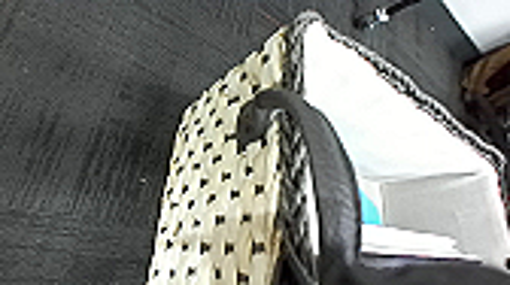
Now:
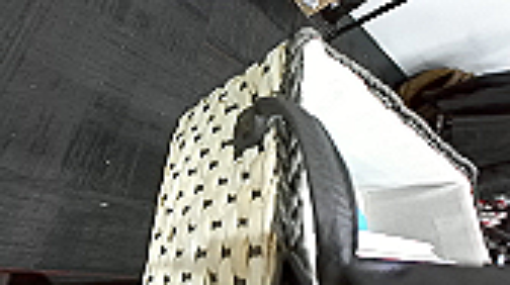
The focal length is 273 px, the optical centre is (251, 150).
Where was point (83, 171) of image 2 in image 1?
[107, 196]
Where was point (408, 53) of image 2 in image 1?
[488, 22]
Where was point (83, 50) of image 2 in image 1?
[100, 16]
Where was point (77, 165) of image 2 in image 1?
[99, 187]
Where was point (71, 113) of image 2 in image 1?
[86, 110]
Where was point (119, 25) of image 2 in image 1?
out of view
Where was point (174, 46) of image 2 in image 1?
[221, 15]
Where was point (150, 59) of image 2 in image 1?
[191, 30]
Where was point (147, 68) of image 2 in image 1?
[188, 43]
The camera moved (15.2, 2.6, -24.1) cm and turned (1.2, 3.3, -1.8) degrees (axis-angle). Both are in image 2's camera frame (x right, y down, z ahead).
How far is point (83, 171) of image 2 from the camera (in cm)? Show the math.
Match in image 1: (107, 196)
Lens distortion: small
Without the rotation = (107, 196) rotated by (-1.2, -3.3, 1.8) degrees = (84, 199)
Parallax in y = 199 - 171 = 28 px
Pixels from centre = 199 - 150 = 49 px
Depth = (focal length · move down - pixels from centre · move ahead) / parallax = (273 · 2.6 - 49 · (-24.1)) / 28 = (709.8 - (-1180.9)) / 28 = 1890.7 / 28 = 67.5 cm
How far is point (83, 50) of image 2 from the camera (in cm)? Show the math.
Match in image 1: (100, 16)
Lens distortion: small
Without the rotation = (100, 16) rotated by (-1.2, -3.3, 1.8) degrees = (85, 14)
Parallax in y = 14 - 50 = -36 px
Pixels from centre = 14 - 150 = -136 px
Depth = (focal length · move down - pixels from centre · move ahead) / parallax = (273 · 2.6 - (-136) · (-24.1)) / (-36) = (709.8 - 3277.6) / (-36) = -2567.8 / (-36) = 71.3 cm
